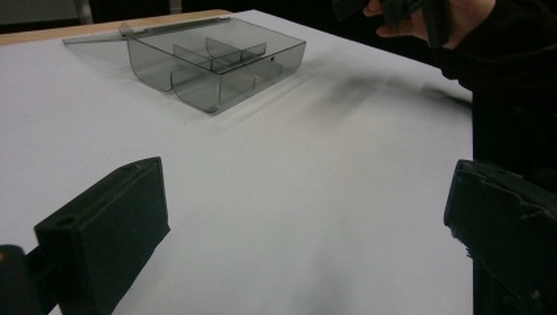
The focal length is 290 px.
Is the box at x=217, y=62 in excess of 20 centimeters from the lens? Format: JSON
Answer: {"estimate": true}
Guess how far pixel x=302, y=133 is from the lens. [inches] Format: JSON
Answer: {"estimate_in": 11.3}
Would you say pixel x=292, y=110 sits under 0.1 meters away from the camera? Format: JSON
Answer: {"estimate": false}
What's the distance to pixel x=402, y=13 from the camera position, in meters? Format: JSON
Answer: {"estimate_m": 0.274}
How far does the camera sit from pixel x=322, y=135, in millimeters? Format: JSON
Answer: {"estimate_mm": 289}
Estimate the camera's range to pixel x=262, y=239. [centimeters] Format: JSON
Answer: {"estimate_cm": 17.8}
